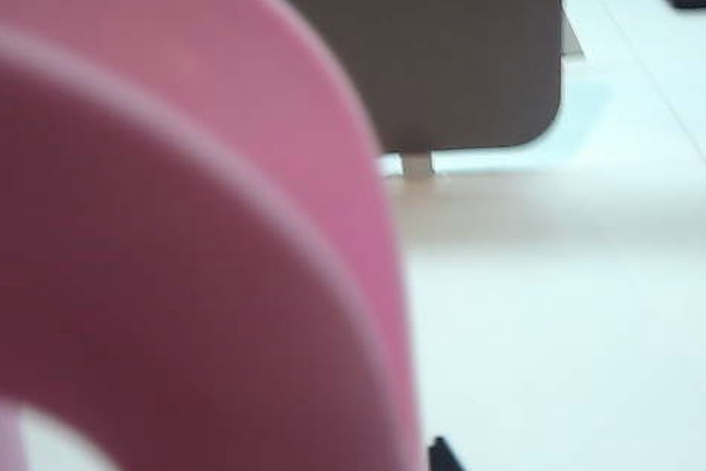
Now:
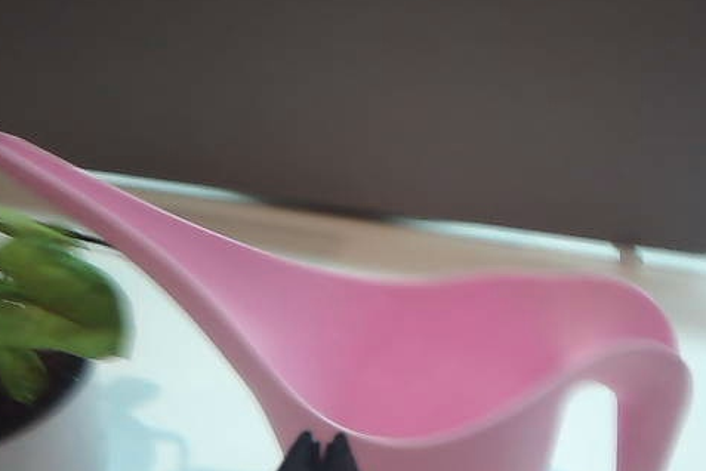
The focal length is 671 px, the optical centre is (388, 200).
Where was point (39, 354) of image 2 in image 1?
out of view
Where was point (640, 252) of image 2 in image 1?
[434, 158]
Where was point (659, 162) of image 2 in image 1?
[431, 3]
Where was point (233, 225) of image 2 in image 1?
out of view
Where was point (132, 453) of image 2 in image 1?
out of view
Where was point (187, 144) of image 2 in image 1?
out of view
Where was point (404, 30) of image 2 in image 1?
out of view
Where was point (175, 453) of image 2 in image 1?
out of view
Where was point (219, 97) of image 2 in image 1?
out of view
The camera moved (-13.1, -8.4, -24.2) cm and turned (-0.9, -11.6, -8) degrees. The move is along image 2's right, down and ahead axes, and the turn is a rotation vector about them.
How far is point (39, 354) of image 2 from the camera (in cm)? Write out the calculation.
Match in image 1: out of view, so can't triangulate
Depth by eye ≈ 44.0 cm
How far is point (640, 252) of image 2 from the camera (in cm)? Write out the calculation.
Match in image 1: (434, 158)
Lens distortion: small
Without the rotation = (434, 158) rotated by (0.9, 11.6, 8) degrees = (581, 162)
Shift in y = 162 − 252 = -90 px
Pixels from centre = 162 − 200 = -38 px
Depth = (focal length × move down − pixels from centre × move ahead) / shift = (671 × (-8.4) − (-38) × (-24.2)) / (-90) = (-5636.4 − 919.6) / (-90) = -6556 / (-90) = 72.8 cm
